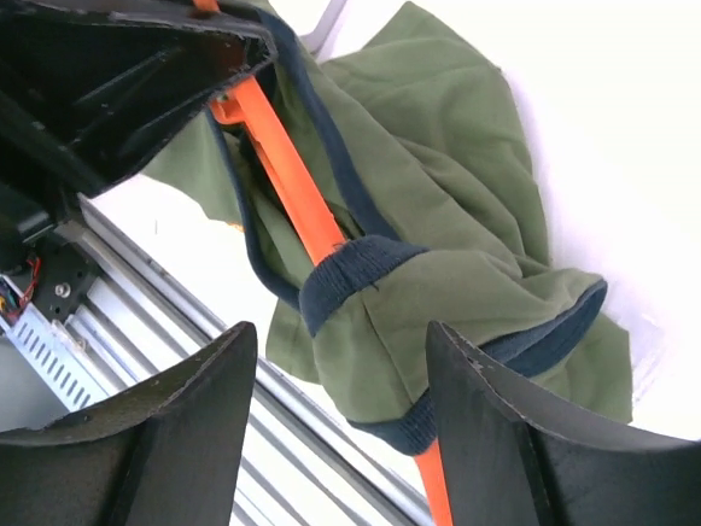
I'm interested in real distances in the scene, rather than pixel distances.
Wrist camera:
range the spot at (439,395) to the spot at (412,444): 44mm
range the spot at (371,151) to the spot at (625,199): 165mm
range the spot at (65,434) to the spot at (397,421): 120mm
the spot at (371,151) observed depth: 269mm
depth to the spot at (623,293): 287mm
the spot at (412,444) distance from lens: 165mm
